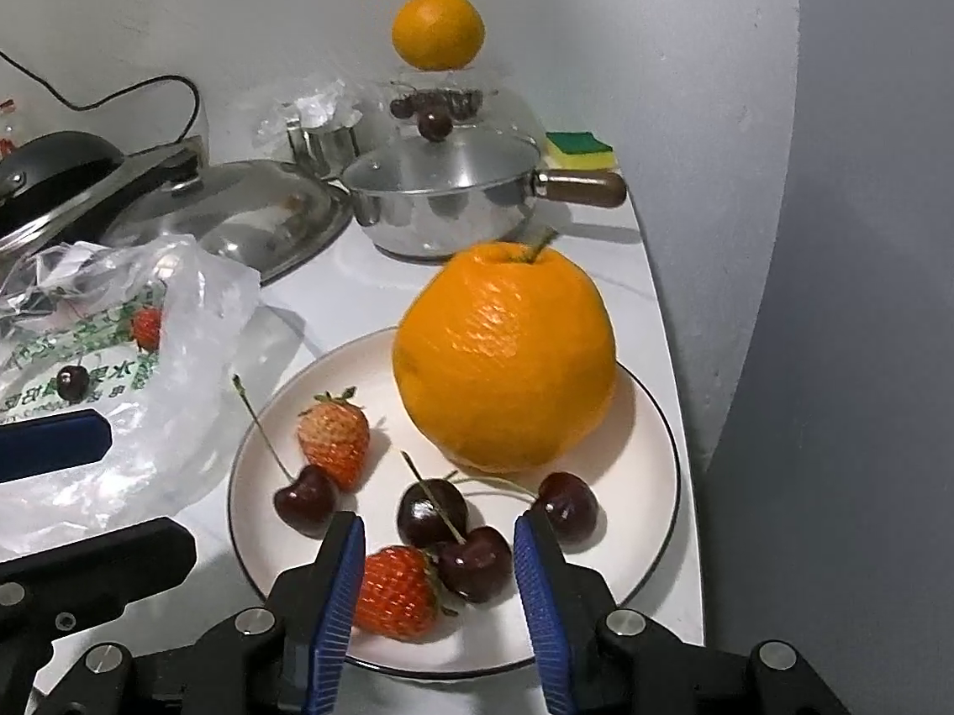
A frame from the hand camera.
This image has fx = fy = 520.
Which is the smaller physical object here, the red strawberry seen at (330, 432) or the small orange seen at (503, 352)?
red strawberry

Which horizontal direction does the plate seen at (629, 459) take toward the red strawberry seen at (330, 432) in this image, right or left?
left

In the picture, would the dark cherry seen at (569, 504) be moved right or left to get to the red strawberry seen at (330, 432)?
left

Horizontally, relative to the small orange seen at (503, 352), is the red strawberry seen at (330, 432) left or right in the picture?
left

Tell me if the small orange seen at (503, 352) is up or down from the dark cherry in this photo.
up

